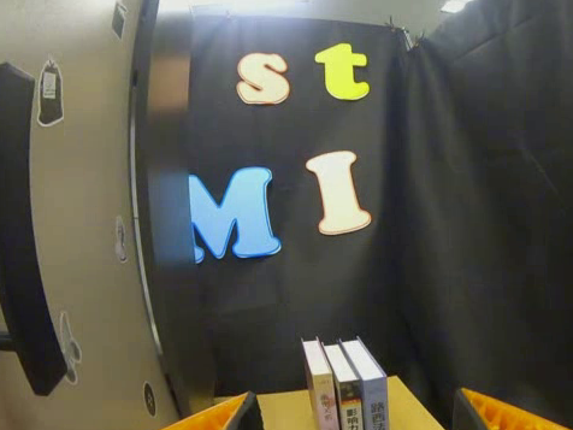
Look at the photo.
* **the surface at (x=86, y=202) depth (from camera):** 289 mm
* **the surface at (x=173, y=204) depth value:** 569 mm
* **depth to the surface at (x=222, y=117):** 1210 mm
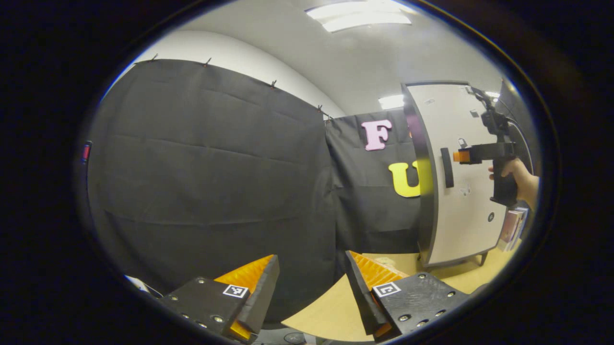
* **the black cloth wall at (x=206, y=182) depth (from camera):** 570 mm
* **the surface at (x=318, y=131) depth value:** 1384 mm
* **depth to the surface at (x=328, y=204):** 1204 mm
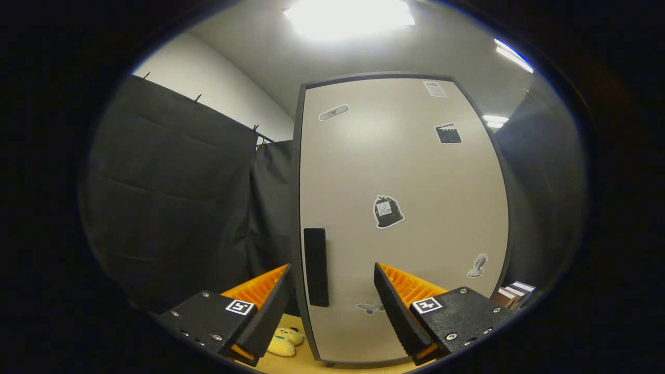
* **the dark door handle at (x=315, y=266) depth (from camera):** 222 mm
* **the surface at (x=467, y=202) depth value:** 194 mm
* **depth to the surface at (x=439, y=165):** 220 mm
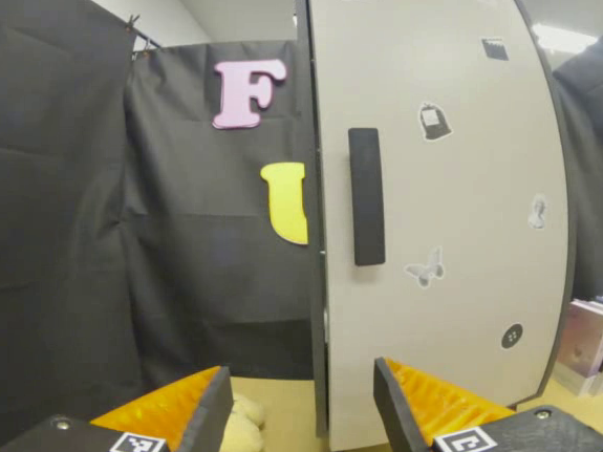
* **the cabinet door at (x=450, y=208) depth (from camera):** 341 mm
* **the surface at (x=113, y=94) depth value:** 1053 mm
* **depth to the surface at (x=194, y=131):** 1189 mm
